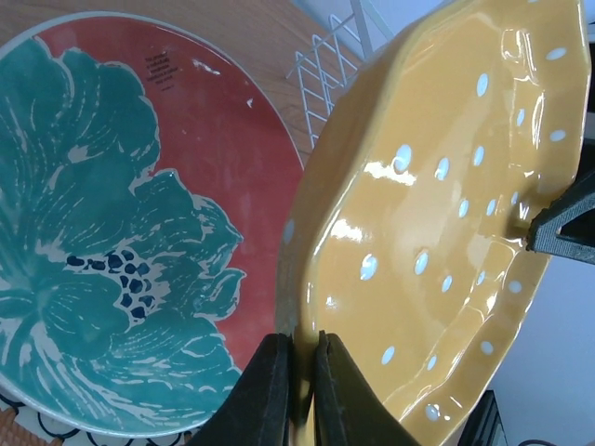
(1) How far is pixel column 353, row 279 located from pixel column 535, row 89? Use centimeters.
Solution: Pixel column 353, row 279 and pixel column 535, row 89 sit about 13.1 centimeters from each other.
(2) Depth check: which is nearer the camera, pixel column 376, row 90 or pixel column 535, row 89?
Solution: For pixel column 376, row 90 versus pixel column 535, row 89, closer to the camera is pixel column 376, row 90.
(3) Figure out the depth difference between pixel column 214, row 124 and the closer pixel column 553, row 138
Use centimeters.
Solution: Relative to pixel column 553, row 138, pixel column 214, row 124 is further back by 5.3 centimeters.
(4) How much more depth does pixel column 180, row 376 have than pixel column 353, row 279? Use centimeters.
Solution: The depth of pixel column 180, row 376 minus the depth of pixel column 353, row 279 comes out to 6.9 centimeters.
